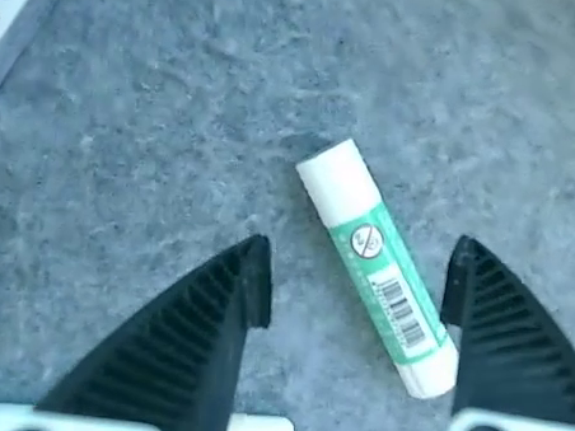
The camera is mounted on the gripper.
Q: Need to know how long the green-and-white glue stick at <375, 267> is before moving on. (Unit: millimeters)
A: 82mm
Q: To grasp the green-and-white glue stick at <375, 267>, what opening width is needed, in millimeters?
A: 19mm
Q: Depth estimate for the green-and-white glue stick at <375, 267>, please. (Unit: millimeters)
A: 172mm
